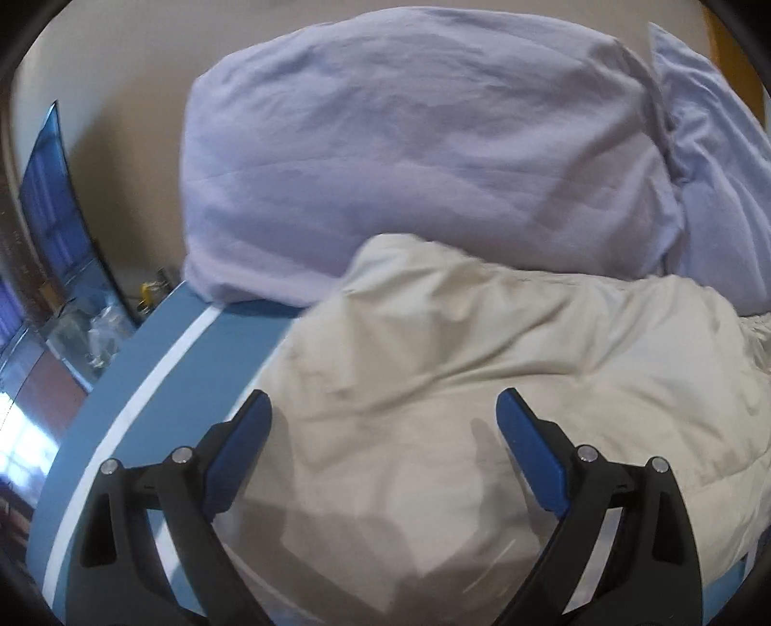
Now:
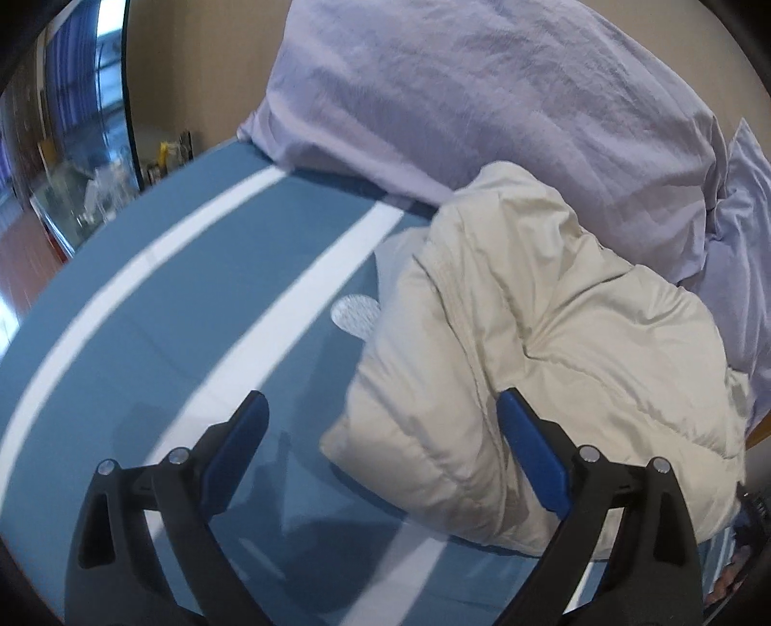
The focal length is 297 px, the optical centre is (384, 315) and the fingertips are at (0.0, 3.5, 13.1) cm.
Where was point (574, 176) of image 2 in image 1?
[465, 213]
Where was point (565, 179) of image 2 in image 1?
[457, 221]
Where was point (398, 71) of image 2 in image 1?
[261, 186]
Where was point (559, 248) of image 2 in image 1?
[428, 326]
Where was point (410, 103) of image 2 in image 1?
[281, 214]
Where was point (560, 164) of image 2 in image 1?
[444, 208]
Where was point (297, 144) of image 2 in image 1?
[213, 286]
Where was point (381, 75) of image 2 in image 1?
[251, 196]
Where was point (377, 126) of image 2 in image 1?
[270, 245]
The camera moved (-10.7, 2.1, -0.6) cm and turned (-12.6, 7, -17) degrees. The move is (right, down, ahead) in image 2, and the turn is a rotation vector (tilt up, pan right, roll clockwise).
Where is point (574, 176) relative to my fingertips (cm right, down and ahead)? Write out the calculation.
Same point in image 1: (465, 213)
Lens distortion: too large to triangulate
Depth by eye ≈ 20.6 cm
Right of the camera ≈ 17.2 cm
Down from the camera ≈ -12.5 cm
From the fingertips = (right, down, depth) − fingertips = (17.2, -12.5, 20.6) − (0.0, 3.5, 13.1) = (17.2, -16.0, 7.5) cm
Would closing now pinch that exact spot? no
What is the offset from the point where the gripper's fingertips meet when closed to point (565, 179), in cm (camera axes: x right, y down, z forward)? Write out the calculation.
Same point in image 1: (457, 221)
Lens distortion: too large to triangulate
Depth by eye ≈ 21.1 cm
Right of the camera ≈ 16.5 cm
Down from the camera ≈ -12.3 cm
From the fingertips = (right, down, depth) − fingertips = (16.5, -12.3, 21.1) − (0.0, 3.5, 13.1) = (16.5, -15.8, 8.0) cm
Would closing now pinch that exact spot? no
